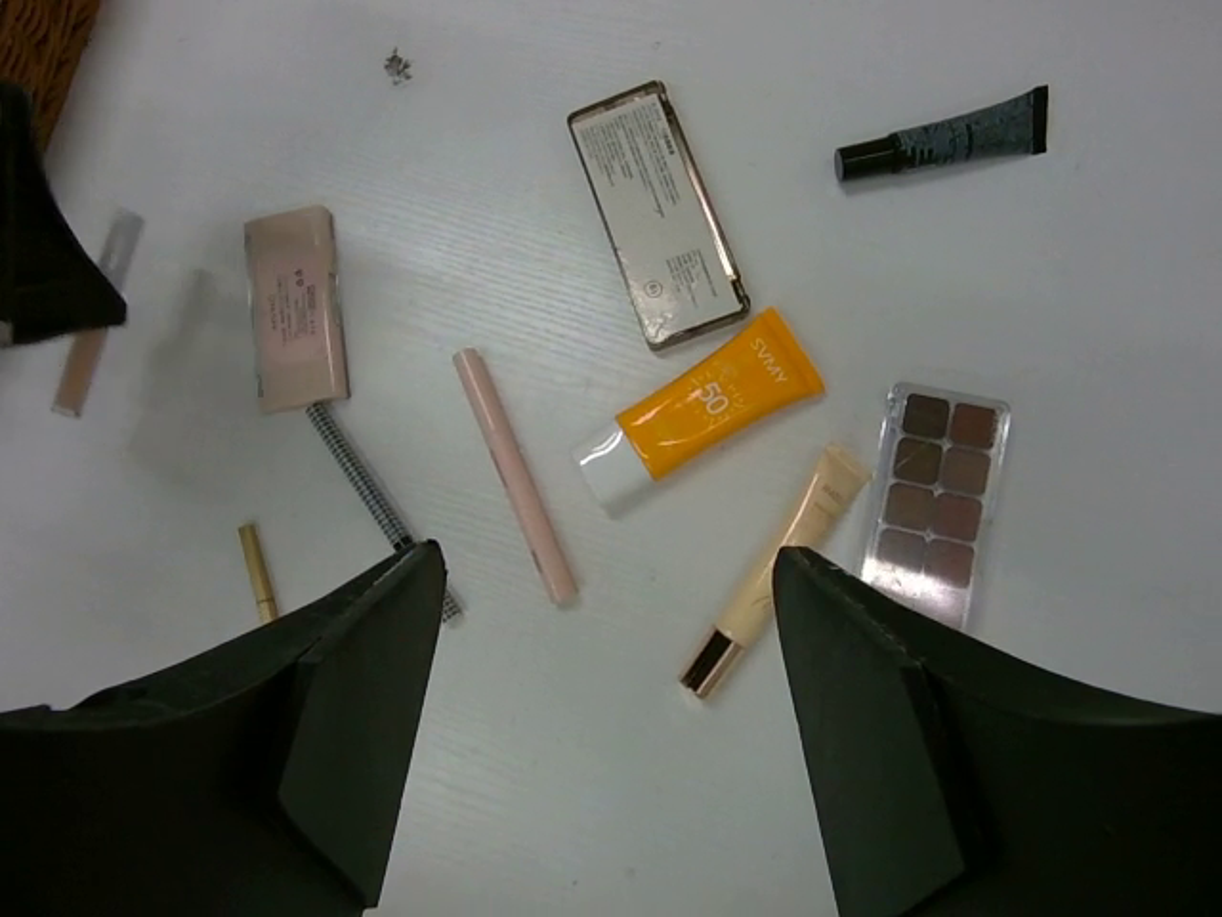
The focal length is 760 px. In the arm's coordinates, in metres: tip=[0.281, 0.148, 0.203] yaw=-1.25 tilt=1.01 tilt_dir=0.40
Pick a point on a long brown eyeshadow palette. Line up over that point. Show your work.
Long brown eyeshadow palette: pixel (944, 438)
Where the gripper would land: (664, 567)
Offset right in the picture ≈ 0.125 m
Offset up in the picture ≈ 0.056 m
Picture right, in the arm's axes = (cos(yaw), sin(yaw)) = (cos(-1.25), sin(-1.25)) = (0.315, -0.949)
Picture up, in the arm's axes = (-sin(yaw), cos(yaw)) = (0.949, 0.315)
Move = offset right * picture right + offset up * picture up = 0.125 * (0.315, -0.949) + 0.056 * (0.949, 0.315) = (0.093, -0.101) m
Target = tip + move = (0.281, 0.148) + (0.093, -0.101) = (0.374, 0.047) m
Distance to move = sqrt(0.093^2 + (-0.101)^2) = 0.137 m
Lined up already (within 0.02 m)? 0.137 >= 0.02, so no
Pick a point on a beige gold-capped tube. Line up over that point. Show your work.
Beige gold-capped tube: pixel (842, 476)
Where the gripper would land: (664, 567)
Offset right in the picture ≈ 0.079 m
Offset up in the picture ≈ 0.039 m
Picture right, in the arm's axes = (cos(yaw), sin(yaw)) = (cos(-1.25), sin(-1.25)) = (0.315, -0.949)
Picture up, in the arm's axes = (-sin(yaw), cos(yaw)) = (0.949, 0.315)
Move = offset right * picture right + offset up * picture up = 0.079 * (0.315, -0.949) + 0.039 * (0.949, 0.315) = (0.062, -0.063) m
Target = tip + move = (0.281, 0.148) + (0.062, -0.063) = (0.343, 0.085) m
Distance to move = sqrt(0.062^2 + (-0.063)^2) = 0.088 m
Lined up already (within 0.02 m)? 0.088 >= 0.02, so no
